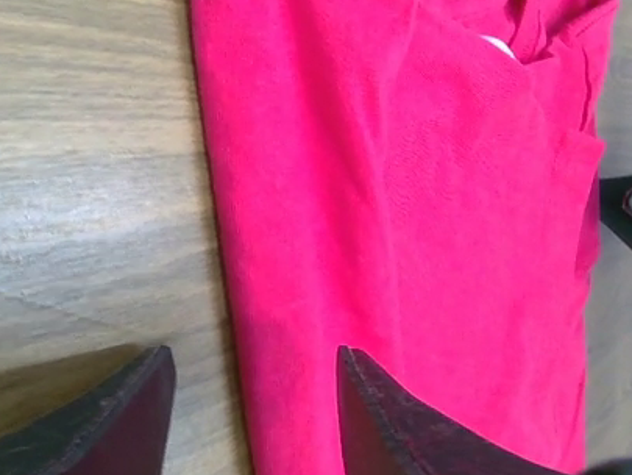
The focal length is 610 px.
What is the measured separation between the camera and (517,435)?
291 mm

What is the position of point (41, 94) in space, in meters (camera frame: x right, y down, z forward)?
(-0.056, -0.029, 0.123)

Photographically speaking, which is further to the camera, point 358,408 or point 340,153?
point 340,153

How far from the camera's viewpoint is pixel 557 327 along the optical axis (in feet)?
1.060

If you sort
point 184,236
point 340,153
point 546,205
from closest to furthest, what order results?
1. point 184,236
2. point 340,153
3. point 546,205

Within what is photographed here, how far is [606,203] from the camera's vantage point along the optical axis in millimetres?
362

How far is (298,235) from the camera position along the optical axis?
17.2cm

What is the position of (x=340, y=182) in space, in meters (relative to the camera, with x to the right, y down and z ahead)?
(0.007, -0.016, 0.178)

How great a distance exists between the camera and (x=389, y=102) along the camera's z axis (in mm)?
199

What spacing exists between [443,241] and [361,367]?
0.123m

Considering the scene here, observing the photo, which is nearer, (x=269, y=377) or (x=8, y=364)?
(x=8, y=364)

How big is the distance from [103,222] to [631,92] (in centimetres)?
42.1

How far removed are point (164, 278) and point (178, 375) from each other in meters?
0.025

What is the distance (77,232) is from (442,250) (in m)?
0.146

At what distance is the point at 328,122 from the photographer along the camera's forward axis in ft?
0.567

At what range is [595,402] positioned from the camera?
42.2 cm

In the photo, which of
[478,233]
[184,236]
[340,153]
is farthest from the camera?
[478,233]

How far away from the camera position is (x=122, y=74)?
5.43 inches

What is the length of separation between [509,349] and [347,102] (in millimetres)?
161

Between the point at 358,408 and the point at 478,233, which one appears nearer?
the point at 358,408

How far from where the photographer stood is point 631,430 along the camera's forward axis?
501 mm

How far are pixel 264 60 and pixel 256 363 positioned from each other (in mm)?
80

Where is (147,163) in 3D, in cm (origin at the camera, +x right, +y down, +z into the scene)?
(-4.0, -1.7, 14.3)
